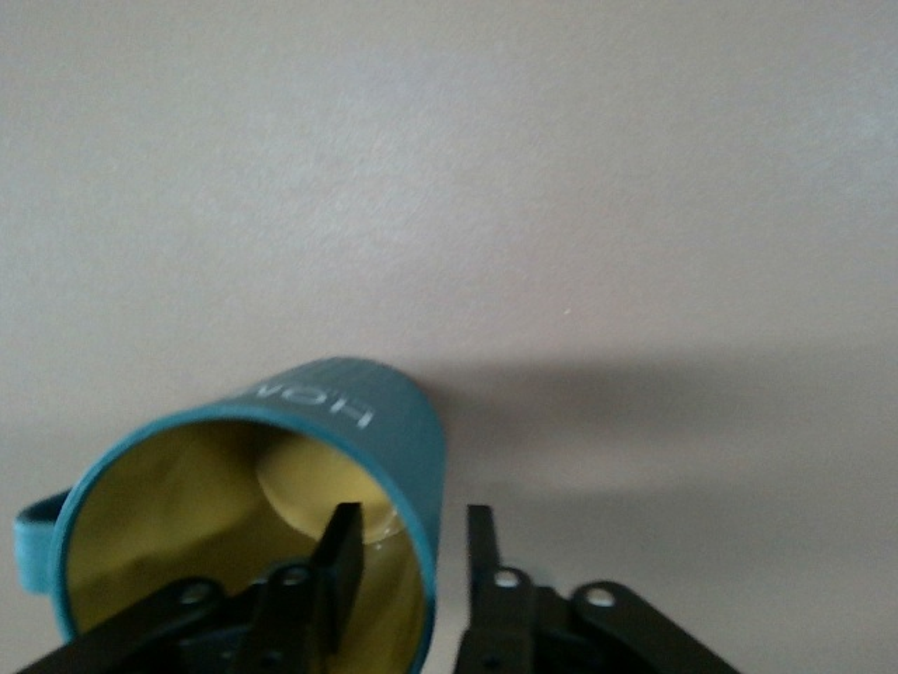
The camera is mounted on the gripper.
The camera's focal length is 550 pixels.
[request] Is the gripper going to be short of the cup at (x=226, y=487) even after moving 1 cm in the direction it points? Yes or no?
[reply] Yes.
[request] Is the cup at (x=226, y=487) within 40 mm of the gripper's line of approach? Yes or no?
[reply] No.
